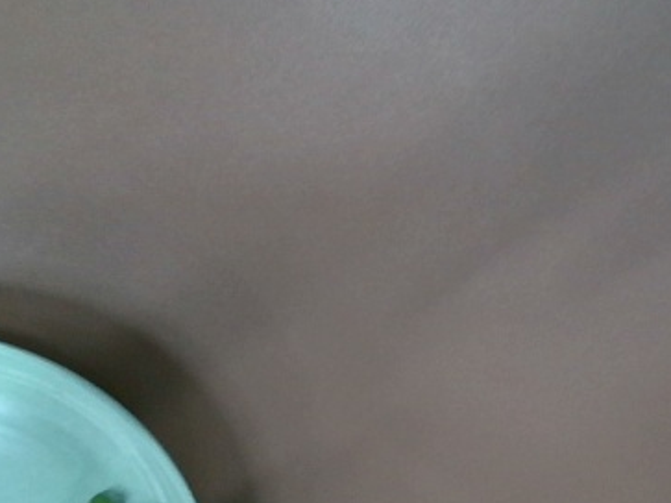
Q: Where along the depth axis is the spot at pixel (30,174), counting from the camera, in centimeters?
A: 25.4 centimeters
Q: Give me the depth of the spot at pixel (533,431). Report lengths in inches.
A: 11.1 inches
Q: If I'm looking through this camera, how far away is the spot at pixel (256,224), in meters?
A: 0.261 meters
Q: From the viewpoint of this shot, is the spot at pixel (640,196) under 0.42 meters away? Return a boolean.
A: true
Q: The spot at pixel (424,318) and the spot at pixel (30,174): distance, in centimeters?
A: 14.9 centimeters
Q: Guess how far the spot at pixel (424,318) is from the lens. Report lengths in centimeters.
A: 27.0 centimeters
